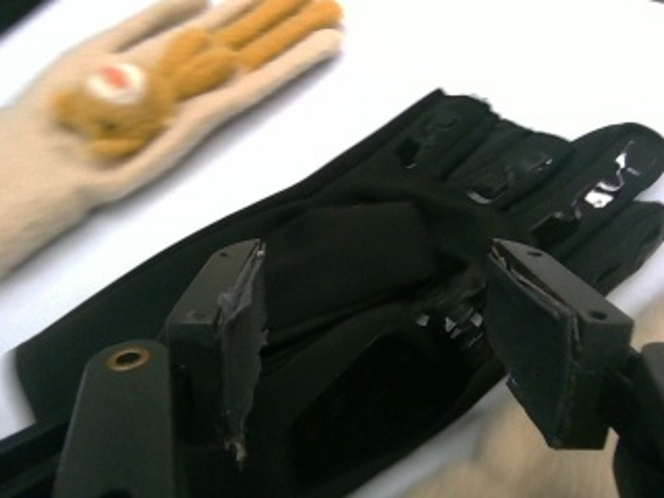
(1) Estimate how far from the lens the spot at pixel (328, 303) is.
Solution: Its depth is about 4.6 inches.
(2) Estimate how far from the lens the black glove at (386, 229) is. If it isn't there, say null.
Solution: I'd estimate 5.1 inches.
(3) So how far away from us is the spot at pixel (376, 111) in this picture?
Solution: Roughly 7.6 inches from the viewpoint.
